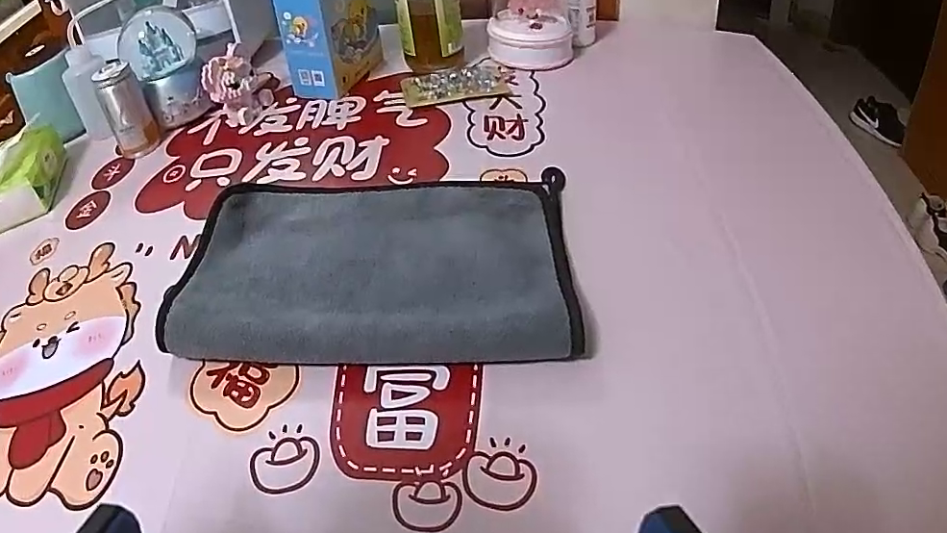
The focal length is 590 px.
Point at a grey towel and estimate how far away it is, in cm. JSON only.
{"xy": [421, 272], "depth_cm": 43.1}
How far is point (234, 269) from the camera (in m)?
0.456
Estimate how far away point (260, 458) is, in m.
0.363
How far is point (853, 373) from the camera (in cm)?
32.6
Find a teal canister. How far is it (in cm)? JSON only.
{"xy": [37, 82], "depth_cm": 62.6}
